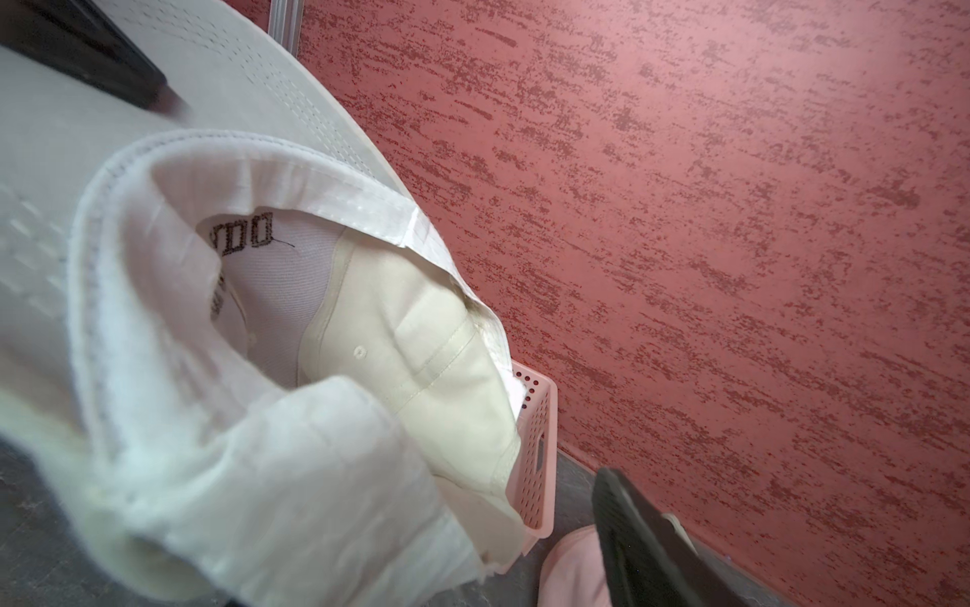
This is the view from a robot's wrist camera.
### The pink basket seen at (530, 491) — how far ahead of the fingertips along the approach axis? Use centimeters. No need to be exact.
20 centimeters

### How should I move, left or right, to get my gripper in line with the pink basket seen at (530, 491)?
right

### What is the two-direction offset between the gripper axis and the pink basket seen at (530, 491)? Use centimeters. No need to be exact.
6 centimeters to the right, 28 centimeters down

